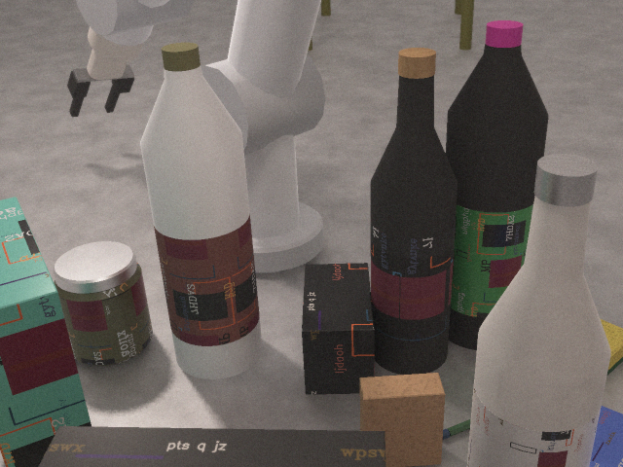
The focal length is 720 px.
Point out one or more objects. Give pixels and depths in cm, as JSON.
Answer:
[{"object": "box", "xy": [337, 328], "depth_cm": 64.2}, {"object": "bottle", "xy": [493, 176], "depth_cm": 63.2}, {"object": "jar", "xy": [103, 303], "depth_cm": 68.7}]

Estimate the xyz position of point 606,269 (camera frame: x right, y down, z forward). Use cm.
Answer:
(34.4, 4.2, 84.3)

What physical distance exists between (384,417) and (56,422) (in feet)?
0.798

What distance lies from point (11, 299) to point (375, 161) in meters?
0.782

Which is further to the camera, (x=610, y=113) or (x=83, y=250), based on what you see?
(x=610, y=113)

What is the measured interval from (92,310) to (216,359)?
12.6 centimetres

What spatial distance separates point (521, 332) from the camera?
406 mm

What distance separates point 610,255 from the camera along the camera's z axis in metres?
0.871

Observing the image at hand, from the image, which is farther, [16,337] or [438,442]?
[438,442]

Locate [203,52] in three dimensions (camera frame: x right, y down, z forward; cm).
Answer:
(-26.6, -44.9, 179.3)

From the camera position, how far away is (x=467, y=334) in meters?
0.719

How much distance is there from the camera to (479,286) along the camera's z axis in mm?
688

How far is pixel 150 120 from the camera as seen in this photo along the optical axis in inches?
23.97

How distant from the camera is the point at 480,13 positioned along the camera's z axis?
2038mm

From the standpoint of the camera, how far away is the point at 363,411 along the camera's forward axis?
563 mm

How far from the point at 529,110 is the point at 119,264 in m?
0.404

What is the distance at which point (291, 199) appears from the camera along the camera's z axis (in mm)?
871

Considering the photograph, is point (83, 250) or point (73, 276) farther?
point (83, 250)
